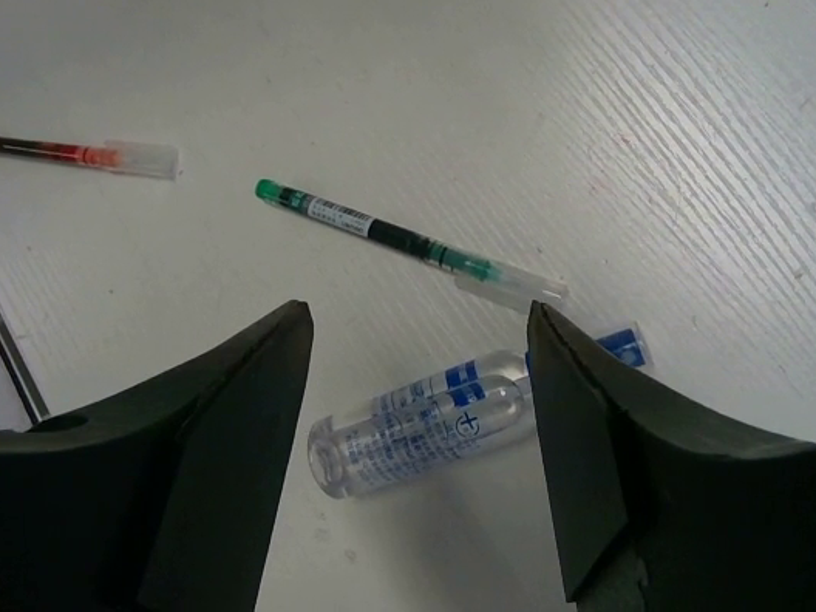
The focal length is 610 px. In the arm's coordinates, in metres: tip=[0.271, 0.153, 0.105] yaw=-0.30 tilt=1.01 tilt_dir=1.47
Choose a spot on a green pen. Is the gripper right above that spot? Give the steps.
Green pen: at (397, 235)
Where the gripper would land: (497, 314)
Error right in the image ≈ -0.039 m
Error up in the image ≈ 0.031 m
Image right, in the arm's axes = (cos(yaw), sin(yaw)) = (cos(-0.30), sin(-0.30)) = (0.955, -0.296)
Image up, in the arm's axes = (-sin(yaw), cos(yaw)) = (0.296, 0.955)
Move = error right × image right + error up × image up = -0.039 × (0.955, -0.296) + 0.031 × (0.296, 0.955) = (-0.028, 0.041) m
Target = tip + move = (0.271, 0.153) + (-0.028, 0.041) = (0.243, 0.194) m
Length of the move = √((-0.028)² + 0.041²) = 0.050 m
Lined up (within 0.02 m)? 0.050 ≥ 0.02, so no
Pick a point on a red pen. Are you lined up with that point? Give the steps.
Red pen: at (57, 152)
Where the gripper would land: (497, 314)
Error right in the image ≈ -0.229 m
Error up in the image ≈ 0.079 m
Image right, in the arm's axes = (cos(yaw), sin(yaw)) = (cos(-0.30), sin(-0.30)) = (0.955, -0.296)
Image up, in the arm's axes = (-sin(yaw), cos(yaw)) = (0.296, 0.955)
Move = error right × image right + error up × image up = -0.229 × (0.955, -0.296) + 0.079 × (0.296, 0.955) = (-0.195, 0.143) m
Target = tip + move = (0.271, 0.153) + (-0.195, 0.143) = (0.076, 0.296) m
Length of the move = √((-0.195)² + 0.143²) = 0.242 m
Lined up (within 0.02 m)? 0.242 ≥ 0.02, so no
